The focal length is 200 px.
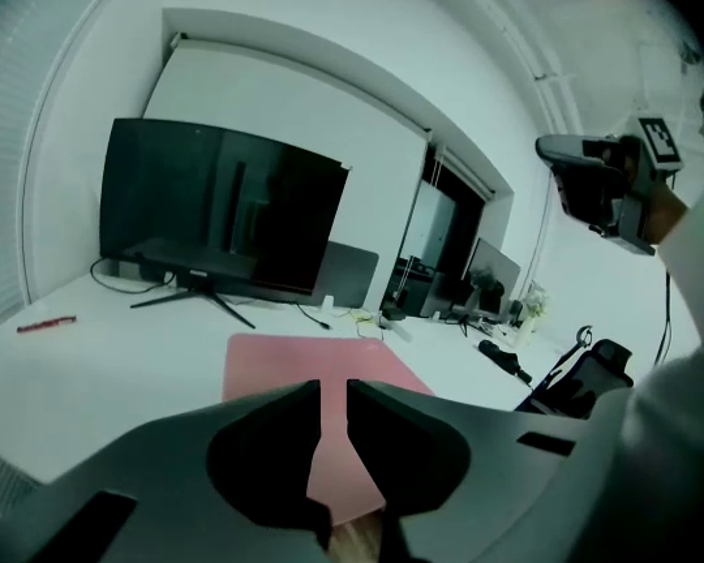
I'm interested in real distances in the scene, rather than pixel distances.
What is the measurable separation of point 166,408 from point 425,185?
1.571 metres

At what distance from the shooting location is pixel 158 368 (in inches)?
9.36

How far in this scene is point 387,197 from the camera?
98.8 centimetres

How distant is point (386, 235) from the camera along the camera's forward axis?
1055mm

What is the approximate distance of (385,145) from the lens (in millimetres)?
890

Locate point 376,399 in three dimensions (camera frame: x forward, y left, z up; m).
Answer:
(0.073, -0.011, -0.048)

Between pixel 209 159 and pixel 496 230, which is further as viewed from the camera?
pixel 496 230

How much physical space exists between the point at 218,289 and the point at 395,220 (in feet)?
2.989

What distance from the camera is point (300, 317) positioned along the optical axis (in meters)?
0.635

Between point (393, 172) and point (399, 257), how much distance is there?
1.616ft

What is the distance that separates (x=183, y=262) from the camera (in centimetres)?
40.7

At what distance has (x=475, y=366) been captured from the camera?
663 millimetres

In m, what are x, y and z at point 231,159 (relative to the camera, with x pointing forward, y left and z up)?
(0.370, 0.275, 0.290)

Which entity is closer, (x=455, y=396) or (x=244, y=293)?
(x=455, y=396)

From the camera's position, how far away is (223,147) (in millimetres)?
352

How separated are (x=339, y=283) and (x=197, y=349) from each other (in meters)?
0.527

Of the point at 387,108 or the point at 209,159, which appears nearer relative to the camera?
the point at 209,159

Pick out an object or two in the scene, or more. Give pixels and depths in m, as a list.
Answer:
- mat [284,359]: 0.406 m
